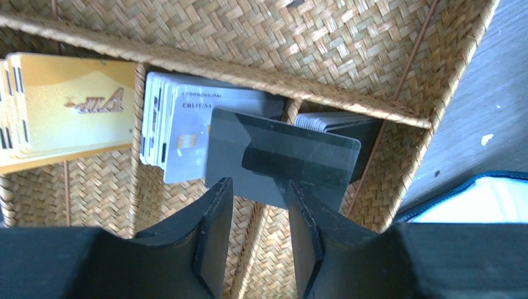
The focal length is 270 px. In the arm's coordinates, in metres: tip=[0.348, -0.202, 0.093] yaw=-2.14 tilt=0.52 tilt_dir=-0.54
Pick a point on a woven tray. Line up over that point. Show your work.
Woven tray: pixel (319, 53)
Going straight down, the gripper lands at: (259, 172)
Offset right in the image ≈ 0.042 m
Offset up in the image ≈ 0.067 m
Image right, in the arm's axes = (cos(yaw), sin(yaw)) = (cos(-2.14), sin(-2.14)) = (-0.539, -0.842)
Image up, in the arm's axes = (-sin(yaw), cos(yaw)) = (0.842, -0.539)
Move = offset right × image right + offset up × image up = 0.042 × (-0.539, -0.842) + 0.067 × (0.842, -0.539) = (0.034, -0.071) m
Goal = tip + move = (0.348, -0.202) + (0.034, -0.071) = (0.382, -0.273) m
Distance to move = √(0.034² + (-0.071)²) = 0.079 m
Already lined up (within 0.02 m)? 0.079 ≥ 0.02, so no
